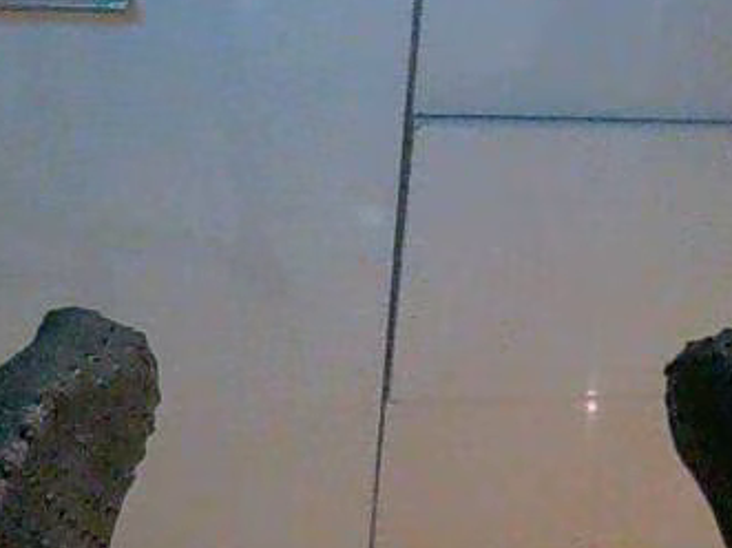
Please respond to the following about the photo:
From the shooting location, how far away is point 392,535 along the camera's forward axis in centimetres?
89.6

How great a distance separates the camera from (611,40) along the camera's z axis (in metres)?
0.60

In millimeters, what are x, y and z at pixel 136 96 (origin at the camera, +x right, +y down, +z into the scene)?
(-155, -120, 595)

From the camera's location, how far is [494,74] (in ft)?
2.01

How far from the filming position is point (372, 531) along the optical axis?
0.89 metres

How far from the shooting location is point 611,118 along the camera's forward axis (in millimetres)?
640

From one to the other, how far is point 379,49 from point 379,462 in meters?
0.40

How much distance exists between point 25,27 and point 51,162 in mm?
97

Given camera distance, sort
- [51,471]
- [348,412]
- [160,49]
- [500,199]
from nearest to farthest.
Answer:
[51,471] → [160,49] → [500,199] → [348,412]

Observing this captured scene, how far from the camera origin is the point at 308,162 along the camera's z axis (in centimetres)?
63.8

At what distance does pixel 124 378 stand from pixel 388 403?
0.70 metres

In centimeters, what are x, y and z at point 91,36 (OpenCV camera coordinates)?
(-17.7, -15.3, 56.8)

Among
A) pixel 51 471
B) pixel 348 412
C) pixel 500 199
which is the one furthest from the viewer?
pixel 348 412

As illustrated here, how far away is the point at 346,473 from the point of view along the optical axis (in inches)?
32.84

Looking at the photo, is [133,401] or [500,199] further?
[500,199]

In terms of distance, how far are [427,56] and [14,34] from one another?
0.882ft

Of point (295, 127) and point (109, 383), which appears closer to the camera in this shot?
point (109, 383)

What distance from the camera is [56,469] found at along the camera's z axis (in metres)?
0.08

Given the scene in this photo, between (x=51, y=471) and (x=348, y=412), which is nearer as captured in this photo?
(x=51, y=471)

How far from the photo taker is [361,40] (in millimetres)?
591

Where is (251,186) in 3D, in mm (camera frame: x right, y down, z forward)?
(-85, -63, 645)

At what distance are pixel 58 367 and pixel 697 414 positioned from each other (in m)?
0.07

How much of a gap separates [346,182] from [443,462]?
319 mm
